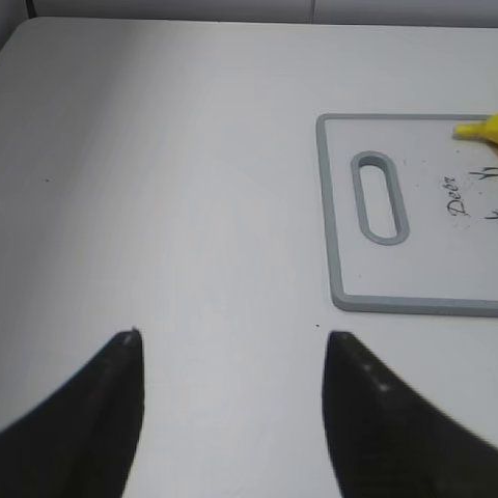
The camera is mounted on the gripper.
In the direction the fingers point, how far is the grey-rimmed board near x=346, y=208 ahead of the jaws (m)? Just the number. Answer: 0.324
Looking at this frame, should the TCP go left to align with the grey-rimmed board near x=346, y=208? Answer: no
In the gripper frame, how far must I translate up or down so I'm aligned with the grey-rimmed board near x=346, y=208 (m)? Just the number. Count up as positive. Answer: -0.062
